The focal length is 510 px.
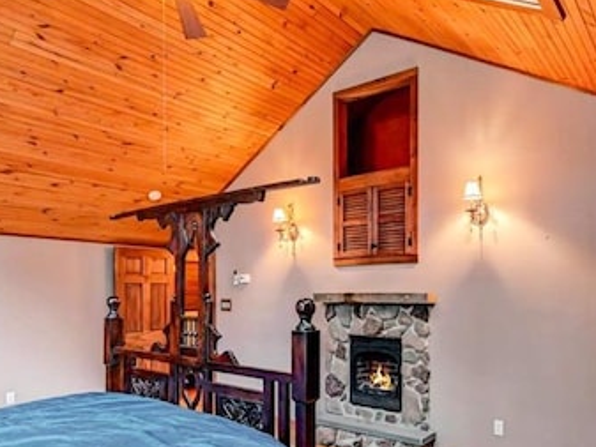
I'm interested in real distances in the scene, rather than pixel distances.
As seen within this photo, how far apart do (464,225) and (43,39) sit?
337 cm

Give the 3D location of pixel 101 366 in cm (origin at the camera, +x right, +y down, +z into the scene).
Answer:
(-225, 168, 602)

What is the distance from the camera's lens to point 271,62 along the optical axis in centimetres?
480

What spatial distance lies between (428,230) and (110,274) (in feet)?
12.4

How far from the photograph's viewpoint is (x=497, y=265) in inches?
156

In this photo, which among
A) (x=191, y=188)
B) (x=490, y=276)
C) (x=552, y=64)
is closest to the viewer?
(x=552, y=64)

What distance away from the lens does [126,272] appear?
610 centimetres

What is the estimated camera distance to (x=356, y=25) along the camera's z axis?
4759 mm

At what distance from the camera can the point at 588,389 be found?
341 centimetres

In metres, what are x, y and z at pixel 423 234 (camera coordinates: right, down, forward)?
(1.13, 0.10, 4.45)

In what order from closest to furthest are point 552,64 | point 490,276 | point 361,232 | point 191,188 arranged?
point 552,64, point 490,276, point 361,232, point 191,188

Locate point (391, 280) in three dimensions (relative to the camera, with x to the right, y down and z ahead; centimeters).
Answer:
(88, 53, 464)

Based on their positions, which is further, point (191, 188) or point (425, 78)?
point (191, 188)

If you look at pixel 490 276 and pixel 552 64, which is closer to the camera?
pixel 552 64

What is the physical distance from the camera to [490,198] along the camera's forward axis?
4046mm

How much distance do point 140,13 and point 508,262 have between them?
3290 millimetres

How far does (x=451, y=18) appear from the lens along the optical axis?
345 centimetres

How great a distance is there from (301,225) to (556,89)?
2704mm

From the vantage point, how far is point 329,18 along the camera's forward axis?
14.9 feet

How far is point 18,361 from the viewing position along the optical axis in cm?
538

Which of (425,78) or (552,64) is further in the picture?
(425,78)

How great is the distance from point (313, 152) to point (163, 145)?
147 cm

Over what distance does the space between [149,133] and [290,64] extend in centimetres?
145
